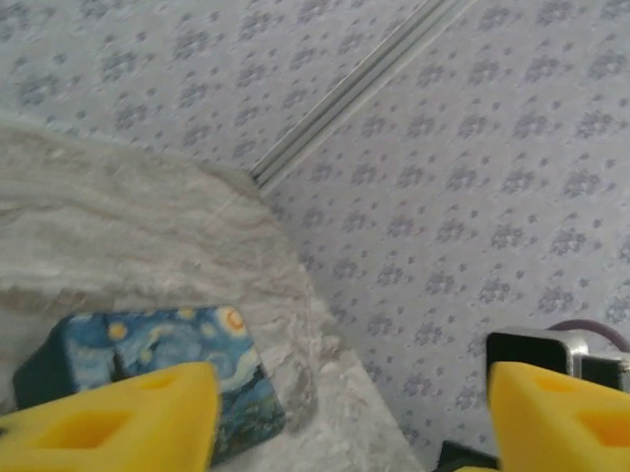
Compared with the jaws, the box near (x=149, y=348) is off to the left.
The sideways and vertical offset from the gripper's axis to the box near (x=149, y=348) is 15 cm to the left and 16 cm down.
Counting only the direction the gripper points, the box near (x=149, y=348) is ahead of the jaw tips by 19 cm.
